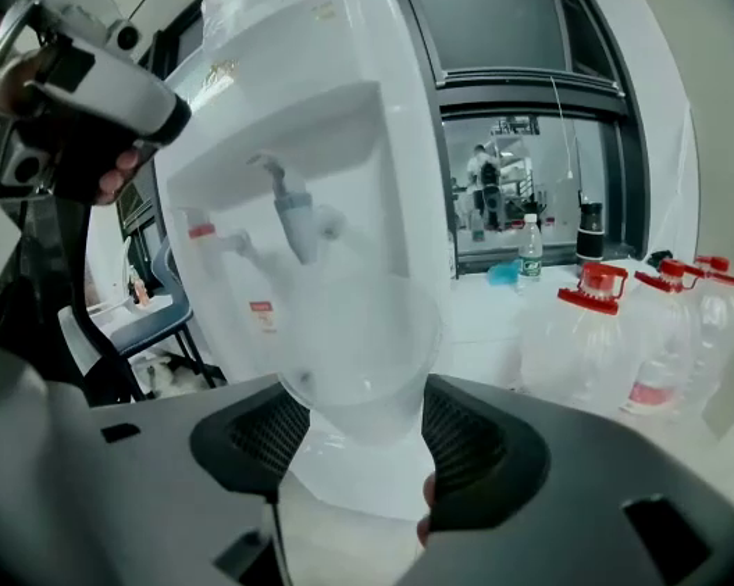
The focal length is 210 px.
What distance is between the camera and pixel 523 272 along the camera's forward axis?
500 mm

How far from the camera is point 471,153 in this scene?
71.8 cm

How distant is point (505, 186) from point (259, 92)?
1.044m

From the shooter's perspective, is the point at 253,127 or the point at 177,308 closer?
the point at 253,127

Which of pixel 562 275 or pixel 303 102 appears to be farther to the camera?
pixel 562 275

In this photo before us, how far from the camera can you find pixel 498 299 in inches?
21.41

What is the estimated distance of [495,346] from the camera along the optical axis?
393 millimetres

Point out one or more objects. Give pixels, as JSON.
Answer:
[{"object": "white water dispenser", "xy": [324, 93]}, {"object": "clear cup", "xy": [357, 383]}]

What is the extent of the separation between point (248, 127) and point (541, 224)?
1216 millimetres

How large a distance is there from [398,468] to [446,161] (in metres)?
0.781

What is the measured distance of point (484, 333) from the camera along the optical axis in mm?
435

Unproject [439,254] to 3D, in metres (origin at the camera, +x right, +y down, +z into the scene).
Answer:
(0.049, -0.025, 0.134)

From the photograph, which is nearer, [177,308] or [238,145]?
[238,145]

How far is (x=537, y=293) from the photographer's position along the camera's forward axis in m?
0.514

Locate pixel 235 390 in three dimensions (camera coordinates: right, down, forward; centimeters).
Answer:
(-4.8, 3.7, 6.7)

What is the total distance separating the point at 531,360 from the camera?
332 millimetres

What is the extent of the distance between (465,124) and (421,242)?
0.910 m

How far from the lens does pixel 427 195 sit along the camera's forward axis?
0.393 ft
